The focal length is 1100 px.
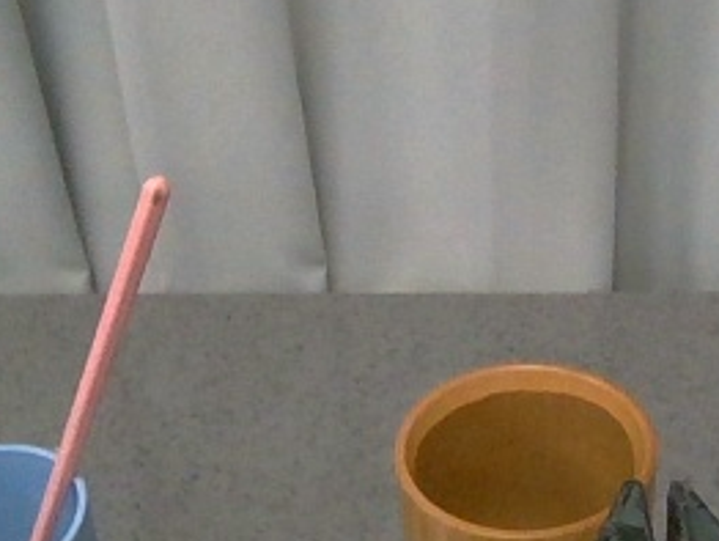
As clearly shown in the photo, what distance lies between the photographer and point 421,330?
0.623 metres

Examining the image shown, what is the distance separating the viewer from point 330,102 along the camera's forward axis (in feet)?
2.076

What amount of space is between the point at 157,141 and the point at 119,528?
21.6cm

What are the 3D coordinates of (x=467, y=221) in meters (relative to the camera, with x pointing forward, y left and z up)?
(0.635, -0.064, 0.029)

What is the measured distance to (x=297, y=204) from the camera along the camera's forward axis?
646 millimetres

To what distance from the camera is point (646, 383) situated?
0.564m

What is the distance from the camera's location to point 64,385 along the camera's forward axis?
614 millimetres

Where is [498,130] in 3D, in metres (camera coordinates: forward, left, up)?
(0.594, -0.076, 0.076)

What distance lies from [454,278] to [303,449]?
16.3 centimetres

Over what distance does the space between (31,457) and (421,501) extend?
0.152 metres

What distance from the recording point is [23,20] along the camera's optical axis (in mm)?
628

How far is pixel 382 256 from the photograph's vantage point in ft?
2.207

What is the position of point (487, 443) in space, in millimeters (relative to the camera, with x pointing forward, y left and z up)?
(378, -45, -60)

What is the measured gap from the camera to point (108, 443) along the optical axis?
567 millimetres

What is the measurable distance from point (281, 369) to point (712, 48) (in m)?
0.296

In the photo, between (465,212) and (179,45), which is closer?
(179,45)

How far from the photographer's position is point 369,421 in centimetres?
55.9

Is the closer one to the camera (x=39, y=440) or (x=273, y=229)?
(x=39, y=440)

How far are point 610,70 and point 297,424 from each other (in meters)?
0.254

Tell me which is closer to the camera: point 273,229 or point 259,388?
point 259,388

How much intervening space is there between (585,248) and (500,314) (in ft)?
0.214
